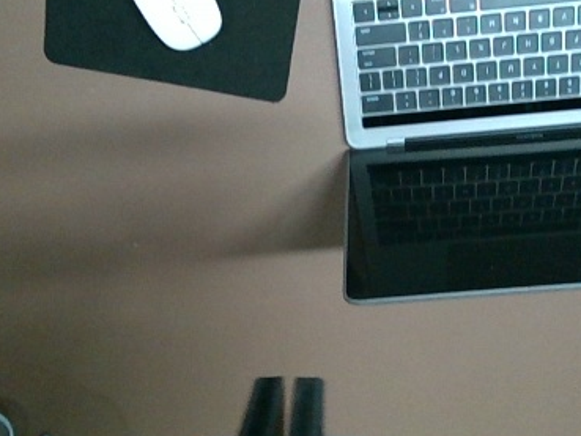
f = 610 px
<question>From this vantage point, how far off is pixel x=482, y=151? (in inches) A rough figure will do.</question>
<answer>Around 19 in.</answer>
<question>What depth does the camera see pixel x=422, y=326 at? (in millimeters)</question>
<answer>Around 568 mm.</answer>
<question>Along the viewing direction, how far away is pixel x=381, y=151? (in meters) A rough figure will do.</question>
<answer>Around 0.51 m.</answer>
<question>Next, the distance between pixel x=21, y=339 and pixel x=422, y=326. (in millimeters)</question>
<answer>Around 388 mm.</answer>
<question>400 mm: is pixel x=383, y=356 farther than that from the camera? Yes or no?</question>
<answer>Yes.</answer>
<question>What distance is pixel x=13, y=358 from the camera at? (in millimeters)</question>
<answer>Around 626 mm.</answer>
